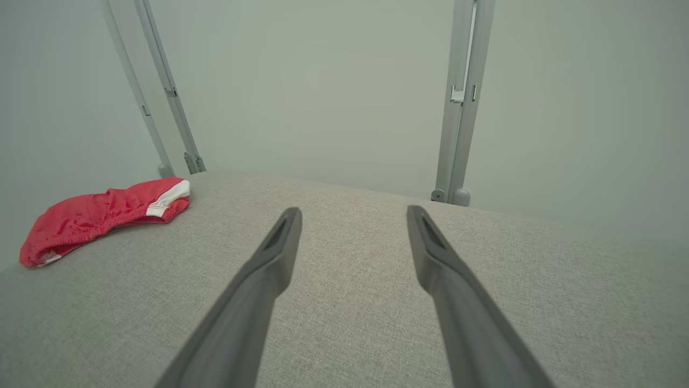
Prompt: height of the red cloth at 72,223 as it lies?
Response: 3.3 centimetres

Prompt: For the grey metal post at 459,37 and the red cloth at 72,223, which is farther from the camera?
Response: the grey metal post

